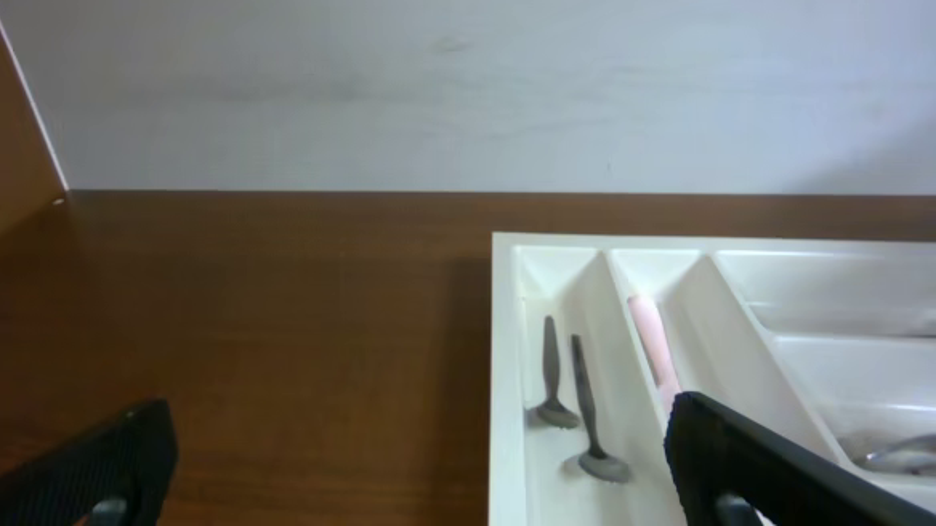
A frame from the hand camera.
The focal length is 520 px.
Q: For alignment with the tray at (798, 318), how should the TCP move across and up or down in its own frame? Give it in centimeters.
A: right by 30.2 cm, down by 16.8 cm
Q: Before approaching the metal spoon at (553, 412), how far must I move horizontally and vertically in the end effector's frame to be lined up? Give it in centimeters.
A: right by 8.5 cm, down by 18.1 cm
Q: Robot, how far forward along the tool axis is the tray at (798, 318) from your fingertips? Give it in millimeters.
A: about 275 mm
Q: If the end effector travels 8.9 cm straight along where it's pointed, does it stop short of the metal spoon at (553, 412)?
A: yes
